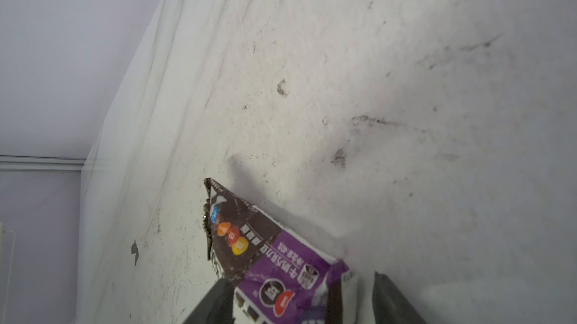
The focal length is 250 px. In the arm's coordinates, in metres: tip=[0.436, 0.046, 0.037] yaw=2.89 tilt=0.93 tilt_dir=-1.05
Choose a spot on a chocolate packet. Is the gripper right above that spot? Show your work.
Chocolate packet: pixel (296, 288)
Where the gripper would land: (312, 281)
Gap right in the picture ~ -0.009 m
Gap up in the picture ~ -0.004 m
Picture right, in the arm's axes = (cos(yaw), sin(yaw)) = (cos(2.89), sin(2.89)) = (-0.969, 0.249)
Picture up, in the arm's axes = (-sin(yaw), cos(yaw)) = (-0.249, -0.969)
Move = gap right * picture right + gap up * picture up = -0.009 * (-0.969, 0.249) + (-0.004) * (-0.249, -0.969) = (0.010, 0.002) m
Goal = tip + move = (0.436, 0.046) + (0.010, 0.002) = (0.446, 0.048) m
Length of the move = sqrt(0.010**2 + 0.002**2) = 0.010 m
Lined up (within 0.02 m)? 0.010 < 0.02, so yes
